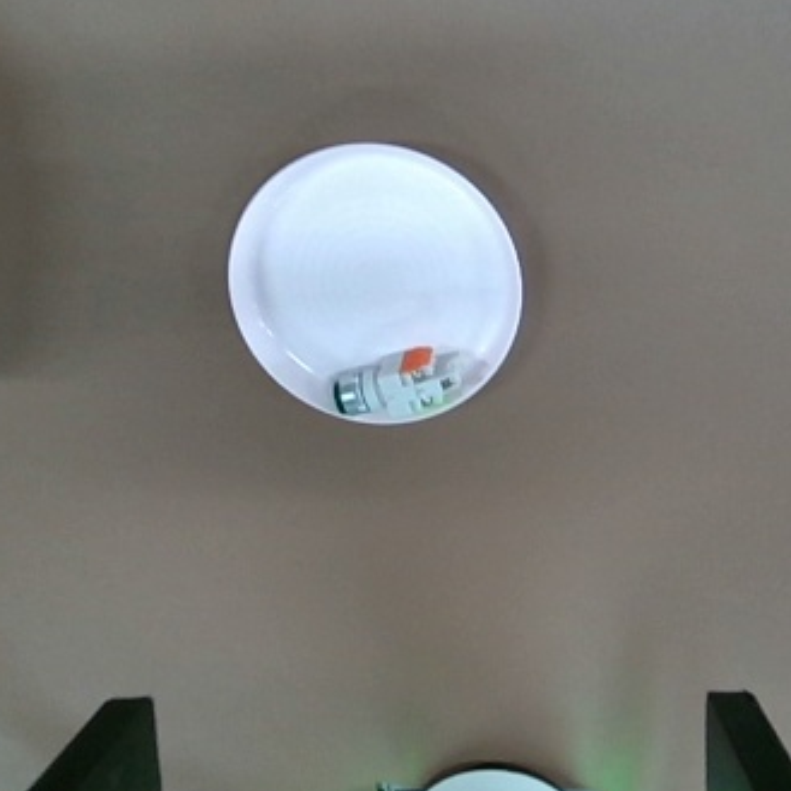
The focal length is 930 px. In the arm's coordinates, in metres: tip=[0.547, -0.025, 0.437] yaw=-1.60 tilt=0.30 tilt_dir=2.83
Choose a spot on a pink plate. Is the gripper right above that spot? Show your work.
Pink plate: pixel (373, 268)
Going straight down, the gripper lands at: (528, 182)
Offset right in the image ≈ -0.097 m
Offset up in the image ≈ -0.054 m
Image right, in the arm's axes = (cos(yaw), sin(yaw)) = (cos(-1.60), sin(-1.60)) = (-0.029, -1.000)
Image up, in the arm's axes = (-sin(yaw), cos(yaw)) = (1.000, -0.029)
Move = offset right × image right + offset up × image up = -0.097 × (-0.029, -1.000) + (-0.054) × (1.000, -0.029) = (-0.051, 0.099) m
Goal = tip + move = (0.547, -0.025) + (-0.051, 0.099) = (0.496, 0.074) m
Length of the move = √((-0.051)² + 0.099²) = 0.111 m
Lined up (within 0.02 m)? 0.111 ≥ 0.02, so no
